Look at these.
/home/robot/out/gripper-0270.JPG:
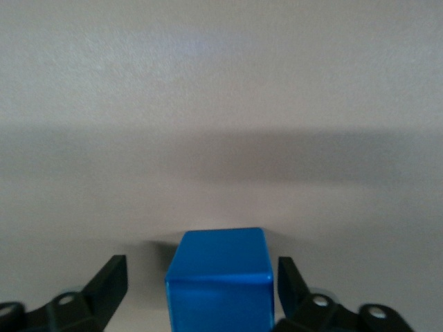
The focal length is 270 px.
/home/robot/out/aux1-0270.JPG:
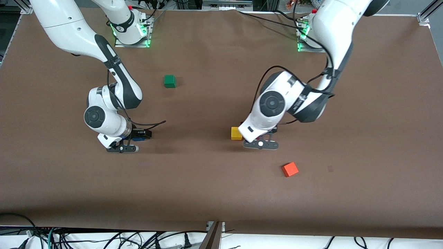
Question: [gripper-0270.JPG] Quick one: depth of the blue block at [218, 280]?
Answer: 12.0 cm.

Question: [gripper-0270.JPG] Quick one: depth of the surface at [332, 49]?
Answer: 14.1 cm.

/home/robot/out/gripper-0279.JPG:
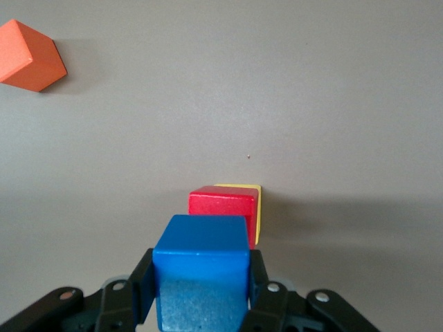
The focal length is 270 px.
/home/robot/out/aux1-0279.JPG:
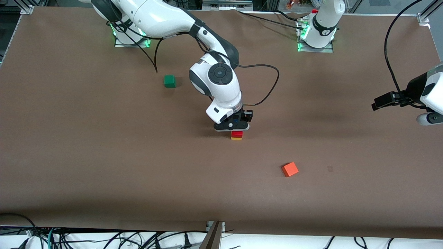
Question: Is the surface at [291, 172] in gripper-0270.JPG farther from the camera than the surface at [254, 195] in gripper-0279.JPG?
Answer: No.

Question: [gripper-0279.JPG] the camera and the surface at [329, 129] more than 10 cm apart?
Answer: Yes.

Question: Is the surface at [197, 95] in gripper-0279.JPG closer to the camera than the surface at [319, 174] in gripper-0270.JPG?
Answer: No.

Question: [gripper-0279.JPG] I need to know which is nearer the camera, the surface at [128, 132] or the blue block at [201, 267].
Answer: The blue block at [201, 267].

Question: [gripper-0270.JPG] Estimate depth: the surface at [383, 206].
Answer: 15.9 cm.

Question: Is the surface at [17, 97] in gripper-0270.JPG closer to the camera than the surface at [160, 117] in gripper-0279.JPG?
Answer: Yes.

